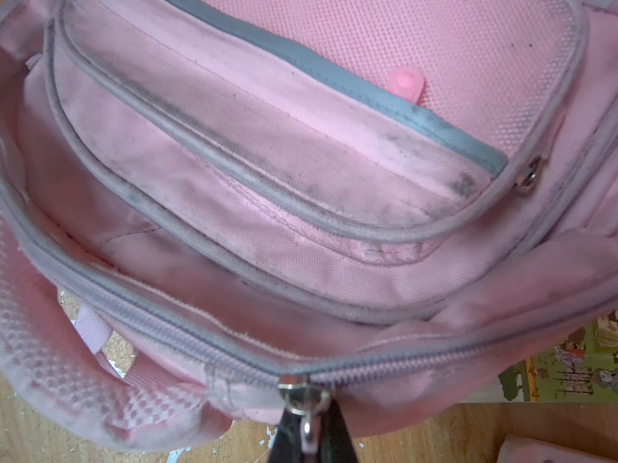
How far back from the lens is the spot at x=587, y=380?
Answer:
9.0 inches
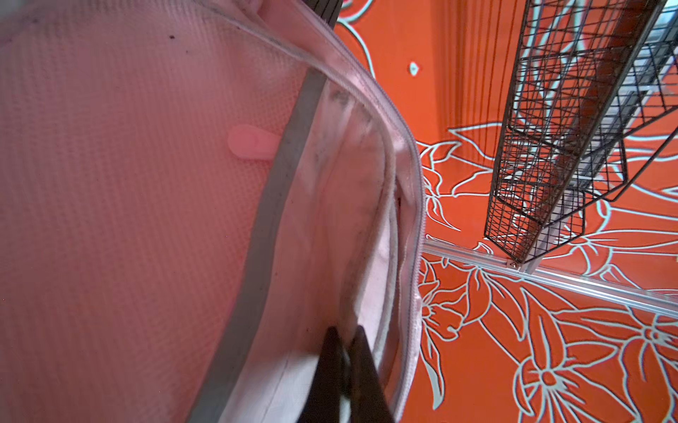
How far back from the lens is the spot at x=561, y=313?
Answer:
24.3 inches
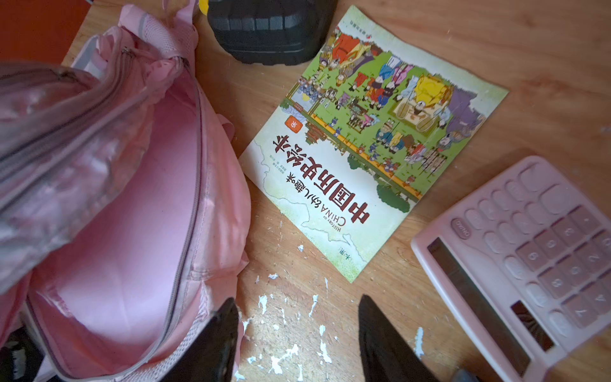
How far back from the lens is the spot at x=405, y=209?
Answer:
8.5 inches
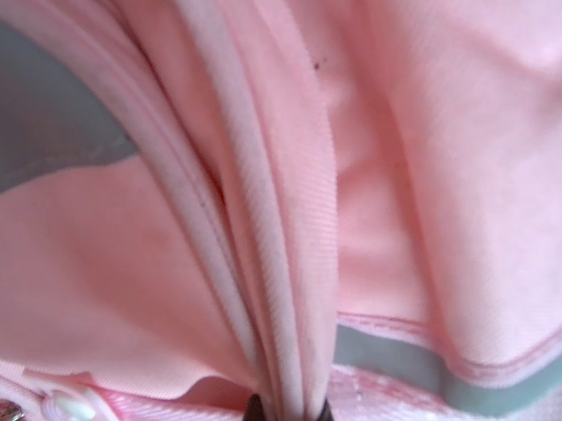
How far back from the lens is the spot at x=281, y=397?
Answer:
3.0 inches
